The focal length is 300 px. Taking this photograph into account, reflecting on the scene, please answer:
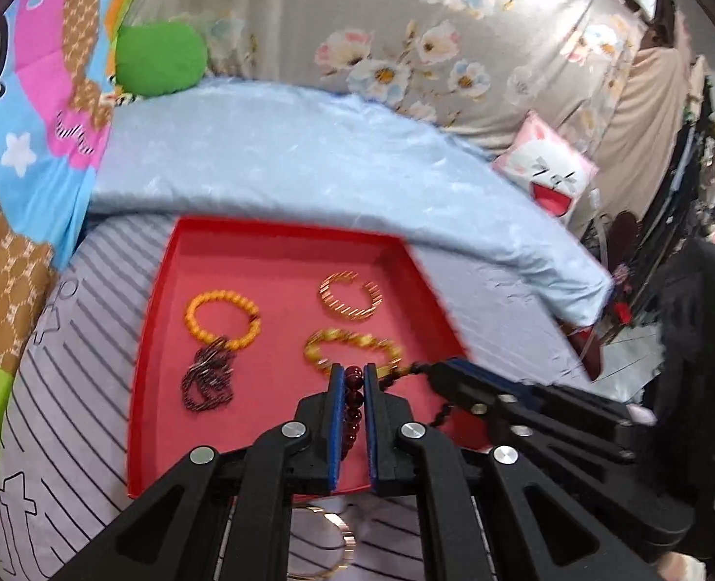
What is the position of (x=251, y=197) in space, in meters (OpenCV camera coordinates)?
(-0.123, -0.108, 0.322)

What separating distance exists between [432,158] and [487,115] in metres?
0.53

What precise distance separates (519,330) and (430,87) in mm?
980

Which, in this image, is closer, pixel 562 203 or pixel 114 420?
pixel 114 420

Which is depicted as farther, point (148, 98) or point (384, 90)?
point (384, 90)

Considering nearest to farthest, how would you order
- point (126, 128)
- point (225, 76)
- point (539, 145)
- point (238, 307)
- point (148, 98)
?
1. point (238, 307)
2. point (126, 128)
3. point (148, 98)
4. point (225, 76)
5. point (539, 145)

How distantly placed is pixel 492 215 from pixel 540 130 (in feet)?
2.38

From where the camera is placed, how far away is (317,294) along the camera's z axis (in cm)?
29.2

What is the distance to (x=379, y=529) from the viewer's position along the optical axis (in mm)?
154

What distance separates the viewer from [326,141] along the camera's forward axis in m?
0.55

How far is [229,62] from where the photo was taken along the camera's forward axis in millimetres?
720

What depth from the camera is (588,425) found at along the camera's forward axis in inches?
4.02

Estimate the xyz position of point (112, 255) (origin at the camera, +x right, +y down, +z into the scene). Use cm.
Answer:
(-25.6, -3.8, 23.6)

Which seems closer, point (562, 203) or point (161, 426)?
point (161, 426)

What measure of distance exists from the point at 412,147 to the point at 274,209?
572 mm

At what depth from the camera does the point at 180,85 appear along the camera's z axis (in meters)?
0.60

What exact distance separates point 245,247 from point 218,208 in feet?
0.24

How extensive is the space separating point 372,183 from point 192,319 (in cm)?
34.3

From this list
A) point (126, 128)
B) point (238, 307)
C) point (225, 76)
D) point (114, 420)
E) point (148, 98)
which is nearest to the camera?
point (114, 420)

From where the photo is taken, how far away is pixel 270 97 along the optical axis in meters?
0.73

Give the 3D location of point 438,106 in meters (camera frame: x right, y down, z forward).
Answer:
(0.318, -0.715, 0.978)

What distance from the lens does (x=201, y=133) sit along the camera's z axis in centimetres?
41.7

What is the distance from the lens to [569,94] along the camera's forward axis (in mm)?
793
